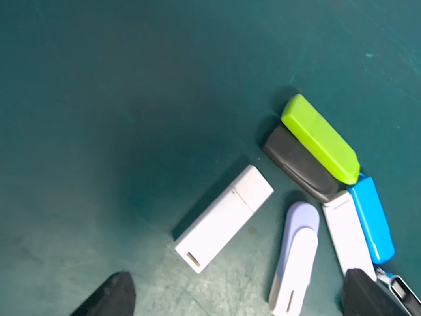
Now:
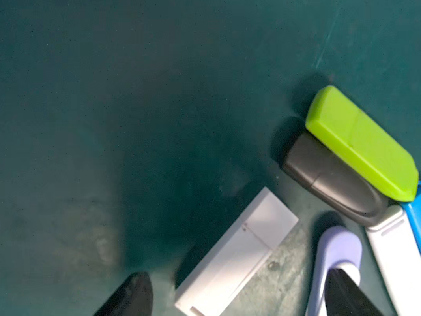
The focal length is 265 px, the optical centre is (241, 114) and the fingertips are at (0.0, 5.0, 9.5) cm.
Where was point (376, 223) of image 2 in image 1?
[329, 200]
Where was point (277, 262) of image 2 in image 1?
[255, 227]
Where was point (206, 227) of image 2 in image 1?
[203, 191]
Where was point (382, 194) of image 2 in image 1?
[334, 177]
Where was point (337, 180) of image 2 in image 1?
[302, 163]
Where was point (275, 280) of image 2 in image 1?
[252, 243]
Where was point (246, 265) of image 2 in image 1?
[233, 223]
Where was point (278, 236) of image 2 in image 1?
[258, 201]
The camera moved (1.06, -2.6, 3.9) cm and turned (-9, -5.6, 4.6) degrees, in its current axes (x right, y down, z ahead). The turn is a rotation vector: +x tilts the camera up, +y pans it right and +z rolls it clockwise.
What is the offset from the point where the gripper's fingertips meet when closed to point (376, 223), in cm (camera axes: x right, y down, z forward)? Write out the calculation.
Same point in image 1: (329, 200)
Lens distortion: small
With the camera's turn undone = (329, 200) rotated by (9, 5.6, -4.6) degrees = (360, 150)
Disparity in y = 150 − 223 = -73 px
Pixels from centre = 150 − 114 = 36 px
Depth = (focal length × move down − pixels from centre × move ahead) ÷ disparity = (265 × (-2.6) − 36 × 3.9) ÷ (-73) = (-689 − 140.4) ÷ (-73) = -829.4 ÷ (-73) = 11.4 cm
Right of the camera ≈ 5.8 cm
Down from the camera ≈ 4.4 cm
From the fingertips = (right, down, depth) − fingertips = (5.8, 4.4, 11.4) − (0.0, 5.0, 9.5) = (5.8, -0.6, 1.9) cm
Between the fingers? no
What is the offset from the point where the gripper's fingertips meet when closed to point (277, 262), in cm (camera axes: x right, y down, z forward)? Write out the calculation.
Same point in image 1: (255, 227)
Lens distortion: small
With the camera's turn undone = (255, 227) rotated by (9, 5.6, -4.6) degrees = (287, 179)
Disparity in y = 179 − 262 = -83 px
Pixels from centre = 179 − 114 = 65 px
Depth = (focal length × move down − pixels from centre × move ahead) ÷ disparity = (265 × (-2.6) − 65 × 3.9) ÷ (-83) = (-689 − 253.5) ÷ (-83) = -942.5 ÷ (-83) = 11.4 cm
Right of the camera ≈ 1.6 cm
Down from the camera ≈ 5.9 cm
From the fingertips = (right, down, depth) − fingertips = (1.6, 5.9, 11.4) − (0.0, 5.0, 9.5) = (1.6, 0.9, 1.9) cm
Between the fingers? maybe
